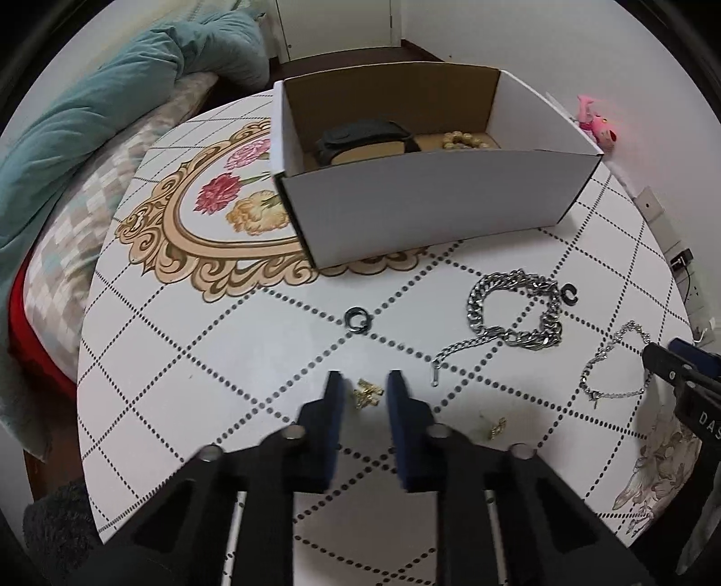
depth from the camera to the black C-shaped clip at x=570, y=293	14.1 centimeters
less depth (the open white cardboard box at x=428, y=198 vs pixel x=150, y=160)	The open white cardboard box at x=428, y=198
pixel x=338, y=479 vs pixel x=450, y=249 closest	Pixel x=338, y=479
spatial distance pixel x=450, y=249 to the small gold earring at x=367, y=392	9.5 centimeters
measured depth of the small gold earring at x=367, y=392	12.9 centimeters
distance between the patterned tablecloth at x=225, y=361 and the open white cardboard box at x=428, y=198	13.5 centimeters
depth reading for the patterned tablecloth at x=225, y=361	13.8 centimeters
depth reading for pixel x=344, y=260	15.3 centimeters
